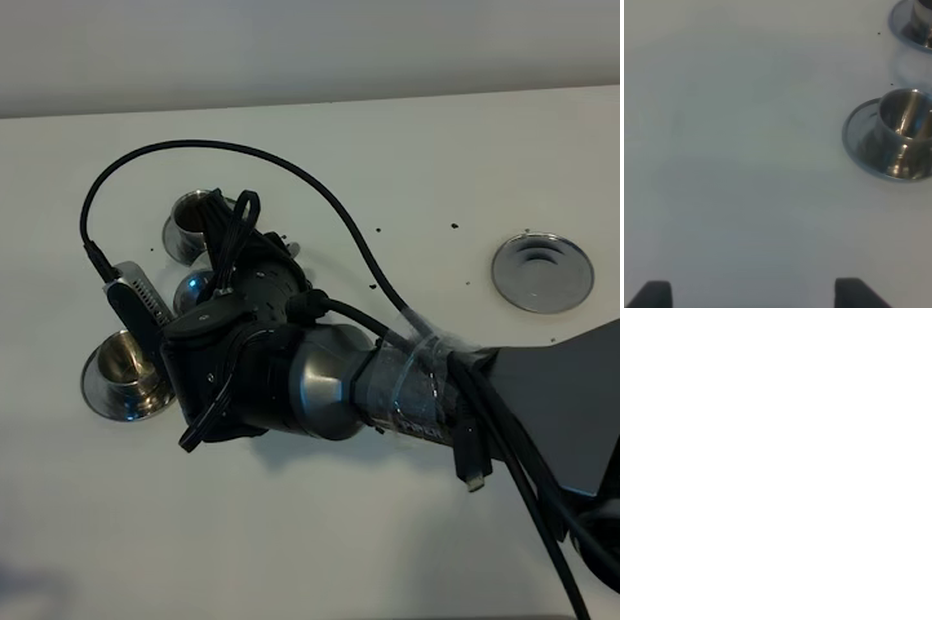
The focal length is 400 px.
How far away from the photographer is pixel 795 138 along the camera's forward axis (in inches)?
16.38

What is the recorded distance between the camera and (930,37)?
1.619 ft

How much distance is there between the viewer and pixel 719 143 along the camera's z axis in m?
0.406

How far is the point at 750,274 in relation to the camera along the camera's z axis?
0.339 m

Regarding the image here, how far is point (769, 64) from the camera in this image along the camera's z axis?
0.470 meters

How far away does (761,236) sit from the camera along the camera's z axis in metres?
0.357

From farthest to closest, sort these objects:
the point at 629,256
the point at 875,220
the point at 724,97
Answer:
1. the point at 724,97
2. the point at 875,220
3. the point at 629,256

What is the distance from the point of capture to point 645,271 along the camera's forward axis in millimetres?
333

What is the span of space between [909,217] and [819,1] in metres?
0.307

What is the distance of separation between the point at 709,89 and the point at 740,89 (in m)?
0.034

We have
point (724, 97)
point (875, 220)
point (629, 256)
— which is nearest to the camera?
point (629, 256)

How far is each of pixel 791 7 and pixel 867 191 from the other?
0.887 ft

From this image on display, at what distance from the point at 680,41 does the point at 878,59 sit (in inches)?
9.27

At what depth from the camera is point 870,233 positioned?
36.7cm

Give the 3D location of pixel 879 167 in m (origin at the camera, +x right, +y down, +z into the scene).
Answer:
(0.095, 0.013, 0.395)

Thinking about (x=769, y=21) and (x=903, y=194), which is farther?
(x=769, y=21)

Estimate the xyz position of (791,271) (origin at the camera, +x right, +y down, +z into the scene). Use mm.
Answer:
(11, 98, 343)

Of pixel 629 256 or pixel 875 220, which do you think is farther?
pixel 875 220

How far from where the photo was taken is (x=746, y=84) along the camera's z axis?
1.478 feet

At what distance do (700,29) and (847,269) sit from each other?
0.330 meters

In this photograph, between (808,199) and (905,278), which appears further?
(808,199)

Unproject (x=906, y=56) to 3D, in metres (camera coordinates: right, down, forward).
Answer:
(0.148, -0.114, 0.489)

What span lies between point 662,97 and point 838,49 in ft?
0.703
